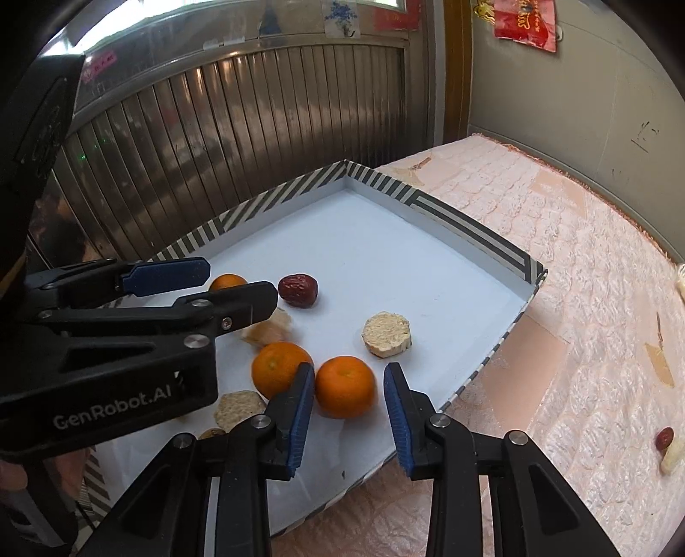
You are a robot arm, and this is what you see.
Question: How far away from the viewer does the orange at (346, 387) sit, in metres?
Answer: About 0.113 m.

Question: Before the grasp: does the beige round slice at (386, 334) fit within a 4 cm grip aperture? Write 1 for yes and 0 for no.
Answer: 1

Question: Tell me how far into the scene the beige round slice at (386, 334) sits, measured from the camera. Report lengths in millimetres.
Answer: About 144 mm.

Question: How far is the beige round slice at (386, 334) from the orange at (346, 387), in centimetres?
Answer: About 4.4 cm.

